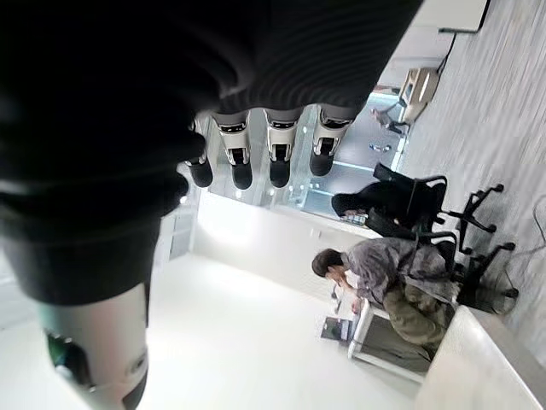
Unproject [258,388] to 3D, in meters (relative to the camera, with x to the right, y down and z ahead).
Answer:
(-0.009, 0.936, 1.501)

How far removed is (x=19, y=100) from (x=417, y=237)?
1502mm

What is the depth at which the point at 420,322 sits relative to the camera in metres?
1.236

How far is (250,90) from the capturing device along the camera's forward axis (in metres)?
0.074

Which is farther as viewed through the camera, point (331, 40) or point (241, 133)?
point (241, 133)

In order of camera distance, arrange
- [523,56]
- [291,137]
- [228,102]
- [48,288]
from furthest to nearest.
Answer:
[523,56]
[291,137]
[228,102]
[48,288]

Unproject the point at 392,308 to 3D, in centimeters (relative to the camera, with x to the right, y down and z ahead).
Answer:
(62.4, 42.7, 128.4)

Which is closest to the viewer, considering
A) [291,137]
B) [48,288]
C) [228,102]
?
[48,288]

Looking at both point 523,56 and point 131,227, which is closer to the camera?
point 131,227

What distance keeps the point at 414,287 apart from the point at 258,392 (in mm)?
976

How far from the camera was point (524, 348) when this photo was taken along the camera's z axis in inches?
12.39

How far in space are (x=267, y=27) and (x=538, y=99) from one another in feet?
5.698

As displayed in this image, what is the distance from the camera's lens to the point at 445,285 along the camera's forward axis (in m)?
1.214

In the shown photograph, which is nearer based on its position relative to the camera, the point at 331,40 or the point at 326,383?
the point at 331,40

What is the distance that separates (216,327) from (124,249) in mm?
2046

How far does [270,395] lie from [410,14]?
5.669ft

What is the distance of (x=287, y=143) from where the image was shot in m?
0.148

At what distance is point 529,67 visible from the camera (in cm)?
131.5

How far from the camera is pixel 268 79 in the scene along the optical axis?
0.071m

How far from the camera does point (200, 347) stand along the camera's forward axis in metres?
1.717

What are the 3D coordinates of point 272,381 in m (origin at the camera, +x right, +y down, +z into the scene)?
(0.074, 0.934, 1.561)

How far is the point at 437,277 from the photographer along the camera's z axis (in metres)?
1.220

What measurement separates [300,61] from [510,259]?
1.436 meters
